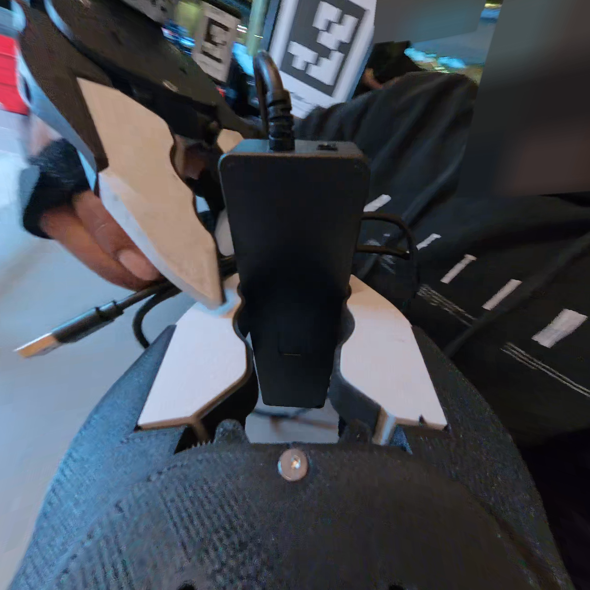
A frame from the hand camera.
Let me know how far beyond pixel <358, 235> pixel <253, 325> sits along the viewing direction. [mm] 28
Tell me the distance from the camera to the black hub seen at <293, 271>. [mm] 96
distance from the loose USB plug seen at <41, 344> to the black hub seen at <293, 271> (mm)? 100
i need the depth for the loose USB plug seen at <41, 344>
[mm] 94
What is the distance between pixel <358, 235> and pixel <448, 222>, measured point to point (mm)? 215
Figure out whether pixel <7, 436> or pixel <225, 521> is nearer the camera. pixel <225, 521>
